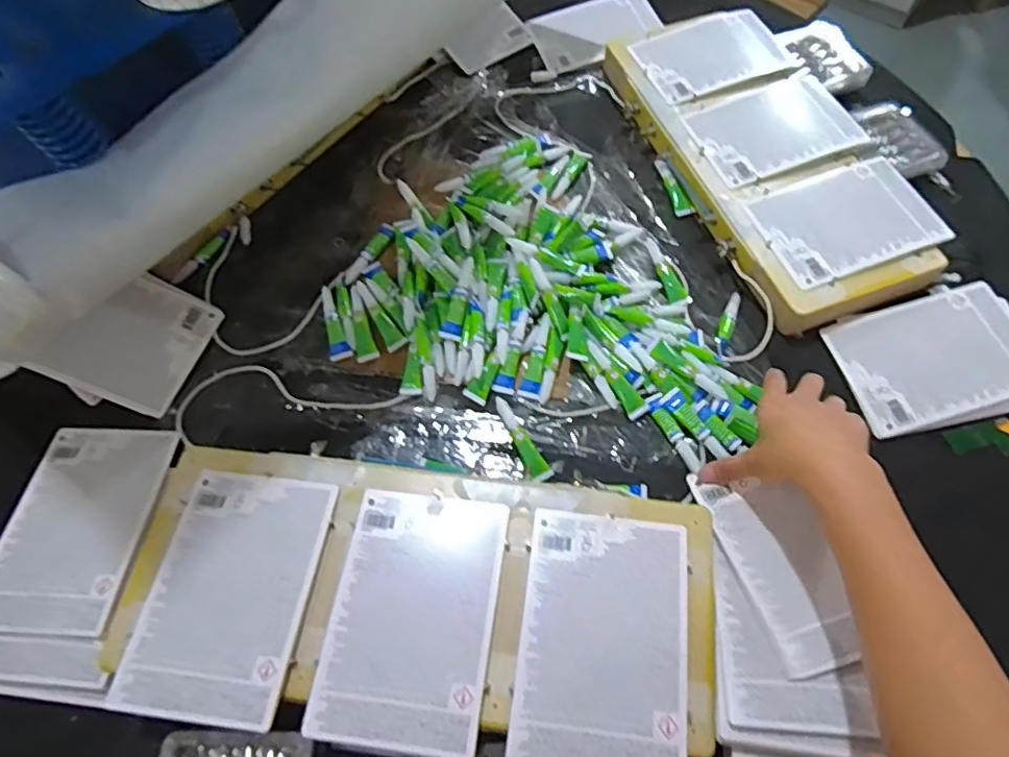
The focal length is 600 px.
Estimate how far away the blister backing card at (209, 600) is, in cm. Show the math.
Endpoints: (258, 475), (186, 722)
True size: about 18.8 cm
Size in pixels = sqrt((258 - 186)^2 + (722 - 475)^2) = 257 px
Distance from the camera = focal length * true size / size in pixels = 600 * 18.8 / 257 = 43.9 cm
